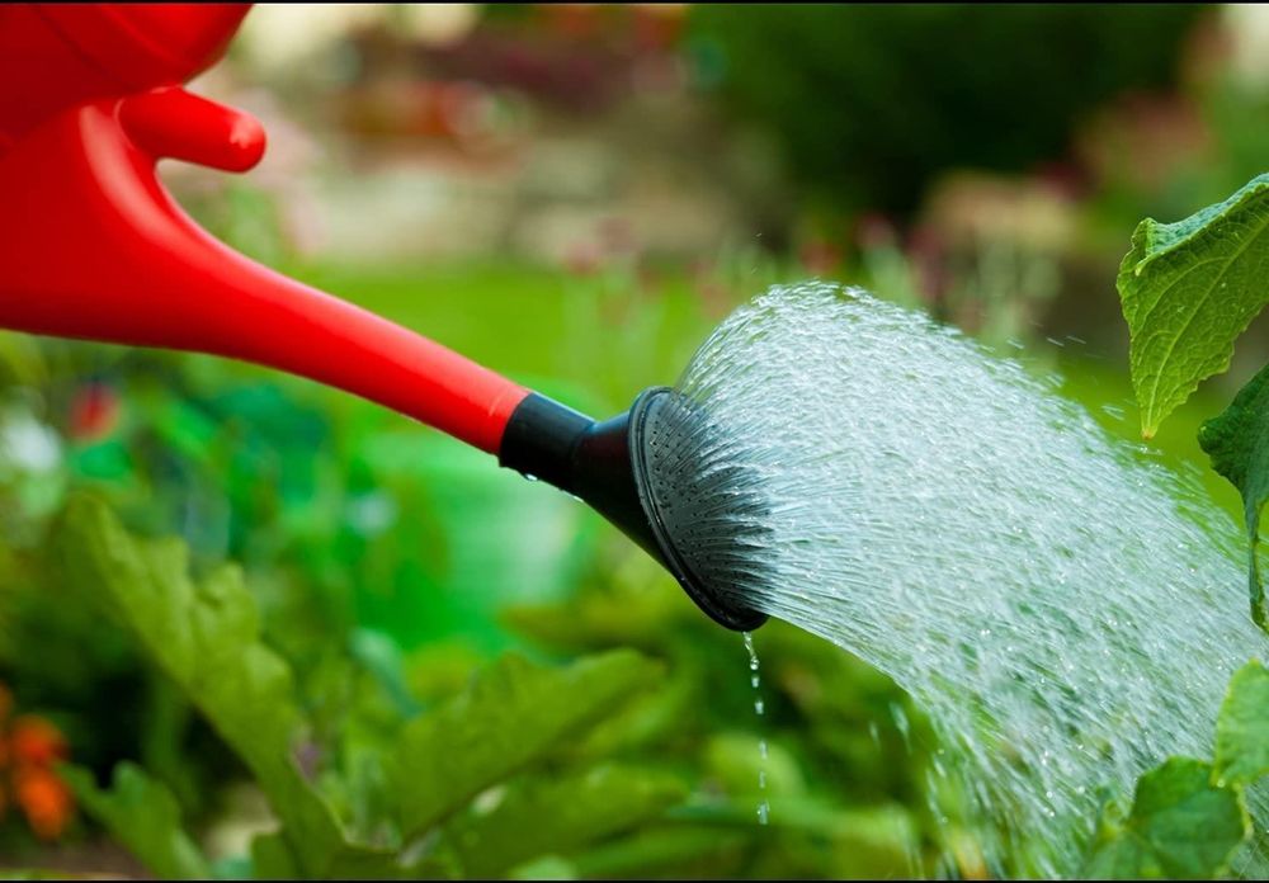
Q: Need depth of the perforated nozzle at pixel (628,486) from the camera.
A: 0.872 metres
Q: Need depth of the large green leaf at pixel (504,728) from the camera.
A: 1.125 metres
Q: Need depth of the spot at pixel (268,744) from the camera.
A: 1.123 metres
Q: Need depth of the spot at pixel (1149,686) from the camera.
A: 0.915 metres
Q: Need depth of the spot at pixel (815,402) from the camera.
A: 0.926 metres
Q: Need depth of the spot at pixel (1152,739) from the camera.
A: 0.916 metres
